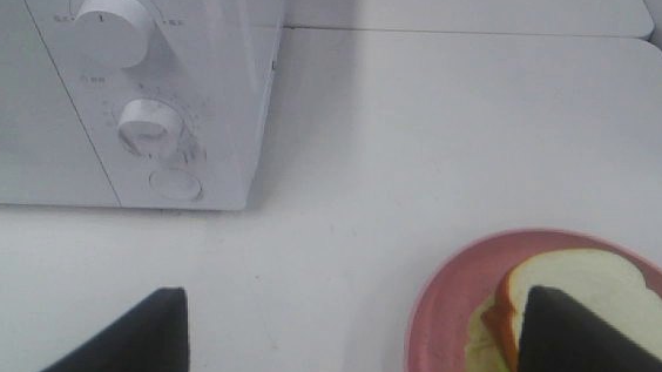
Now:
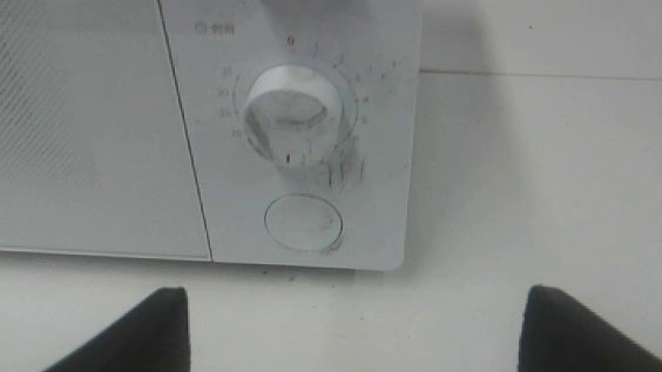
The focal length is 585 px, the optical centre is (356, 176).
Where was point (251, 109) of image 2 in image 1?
[121, 130]
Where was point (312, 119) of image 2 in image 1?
[159, 135]
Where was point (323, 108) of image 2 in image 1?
[164, 129]
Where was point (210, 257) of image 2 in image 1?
[119, 204]
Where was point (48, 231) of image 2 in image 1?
[6, 190]
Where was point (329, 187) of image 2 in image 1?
[186, 164]
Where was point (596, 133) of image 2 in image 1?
[421, 87]
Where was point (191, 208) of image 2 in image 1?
[99, 176]
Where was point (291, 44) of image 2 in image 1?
[142, 87]
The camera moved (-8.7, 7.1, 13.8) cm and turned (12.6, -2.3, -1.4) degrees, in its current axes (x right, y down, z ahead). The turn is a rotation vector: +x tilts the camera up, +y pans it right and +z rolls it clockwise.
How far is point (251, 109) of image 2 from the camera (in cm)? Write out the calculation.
In image 1: (121, 130)
Lens distortion: small
With the camera's turn undone = (121, 130) rotated by (-12.6, 2.3, 1.4) degrees = (146, 254)
Disparity in y = 254 − 109 = 145 px
Pixels from centre = 254 − 176 = 78 px
Depth = (focal length × move down − pixels from centre × move ahead) ÷ disparity = (585 × 7.1 − 78 × 13.8) ÷ 145 = (4153.5 − 1076.4) ÷ 145 = 3077.1 ÷ 145 = 21.2 cm
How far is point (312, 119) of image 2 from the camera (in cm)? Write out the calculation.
In image 1: (159, 135)
Lens distortion: small
With the camera's turn undone = (159, 135) rotated by (-12.6, 2.3, 1.4) degrees = (183, 260)
Disparity in y = 260 − 119 = 141 px
Pixels from centre = 260 − 176 = 84 px
Depth = (focal length × move down − pixels from centre × move ahead) ÷ disparity = (585 × 7.1 − 84 × 13.8) ÷ 141 = (4153.5 − 1159.2) ÷ 141 = 2994.3 ÷ 141 = 21.2 cm
